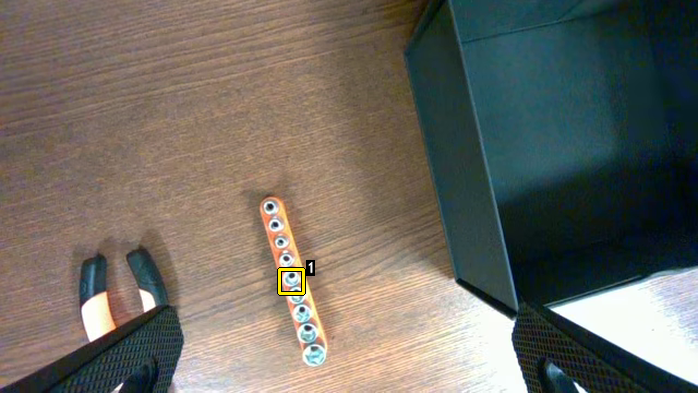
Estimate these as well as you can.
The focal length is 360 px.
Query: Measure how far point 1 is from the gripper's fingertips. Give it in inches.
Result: 6.1 in
